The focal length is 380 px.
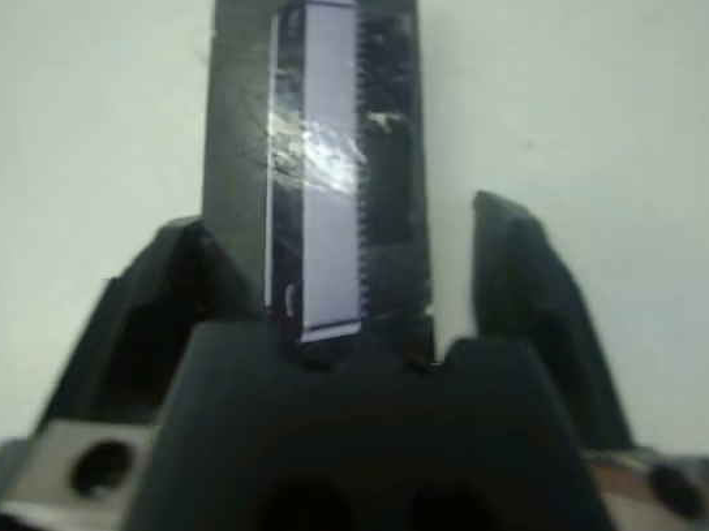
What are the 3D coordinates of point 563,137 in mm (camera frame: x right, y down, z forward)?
(64, -39, 119)

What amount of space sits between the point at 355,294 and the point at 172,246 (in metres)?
0.040

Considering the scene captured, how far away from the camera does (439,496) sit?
1.62 inches

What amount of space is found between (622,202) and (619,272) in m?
0.021

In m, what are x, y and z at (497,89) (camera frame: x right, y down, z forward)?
(0.045, -0.056, 0.122)

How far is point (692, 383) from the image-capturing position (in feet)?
0.354

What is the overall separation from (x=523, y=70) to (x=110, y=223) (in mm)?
139

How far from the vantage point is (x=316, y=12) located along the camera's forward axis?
0.096m

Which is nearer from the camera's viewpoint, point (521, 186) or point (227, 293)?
point (227, 293)

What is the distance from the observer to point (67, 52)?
127mm

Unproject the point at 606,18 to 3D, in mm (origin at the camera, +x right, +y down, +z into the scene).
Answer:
(82, -80, 126)

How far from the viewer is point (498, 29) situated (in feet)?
0.412

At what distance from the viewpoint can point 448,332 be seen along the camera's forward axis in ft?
0.364

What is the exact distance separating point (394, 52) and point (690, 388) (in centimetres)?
12.0

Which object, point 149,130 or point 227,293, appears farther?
point 149,130

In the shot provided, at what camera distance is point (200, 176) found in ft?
0.388

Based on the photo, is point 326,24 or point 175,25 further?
point 175,25

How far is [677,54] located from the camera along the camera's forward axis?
0.406 feet

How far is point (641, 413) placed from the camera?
0.351ft

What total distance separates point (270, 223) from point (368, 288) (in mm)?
27

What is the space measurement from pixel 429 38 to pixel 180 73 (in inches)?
3.25
